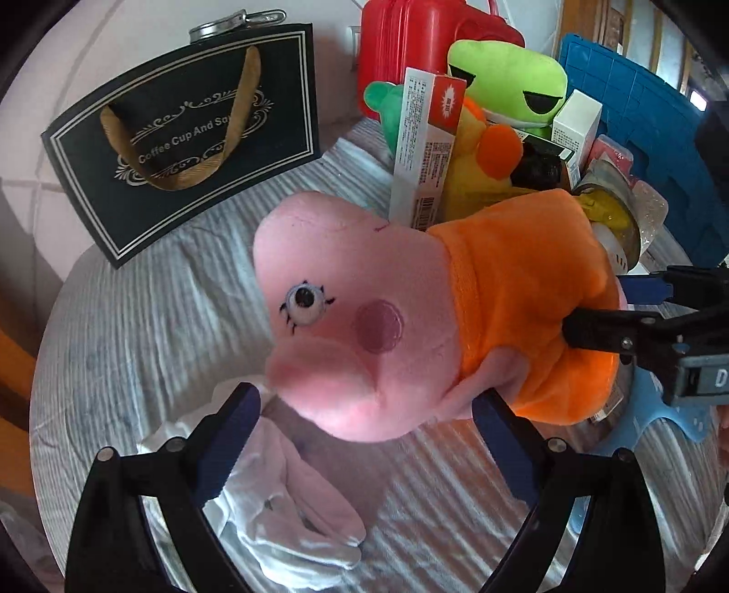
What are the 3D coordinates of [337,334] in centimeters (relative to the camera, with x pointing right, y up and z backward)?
(-0.9, -0.9, -9.8)

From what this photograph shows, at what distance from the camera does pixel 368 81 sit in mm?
286

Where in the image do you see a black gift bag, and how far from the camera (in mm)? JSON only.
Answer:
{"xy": [182, 136], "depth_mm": 175}

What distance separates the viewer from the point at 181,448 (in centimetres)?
6.3

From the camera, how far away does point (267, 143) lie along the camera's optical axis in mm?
243

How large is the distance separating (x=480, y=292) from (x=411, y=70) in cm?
14.5

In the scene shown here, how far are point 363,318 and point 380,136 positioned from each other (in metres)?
0.337

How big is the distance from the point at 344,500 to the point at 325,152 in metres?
0.353

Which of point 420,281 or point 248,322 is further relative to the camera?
point 248,322

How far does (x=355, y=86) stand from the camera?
0.341 m

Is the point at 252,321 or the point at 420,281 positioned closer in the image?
the point at 420,281

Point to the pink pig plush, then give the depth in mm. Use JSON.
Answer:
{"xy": [364, 319], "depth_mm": 98}

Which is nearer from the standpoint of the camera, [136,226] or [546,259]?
[546,259]

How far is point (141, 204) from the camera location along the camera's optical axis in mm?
187

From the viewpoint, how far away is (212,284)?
192 millimetres

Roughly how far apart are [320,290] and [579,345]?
116 millimetres

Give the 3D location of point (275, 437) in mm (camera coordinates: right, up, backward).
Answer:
(-42, -61, -119)

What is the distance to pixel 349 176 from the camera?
0.910 feet

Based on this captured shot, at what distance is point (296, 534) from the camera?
0.285ft
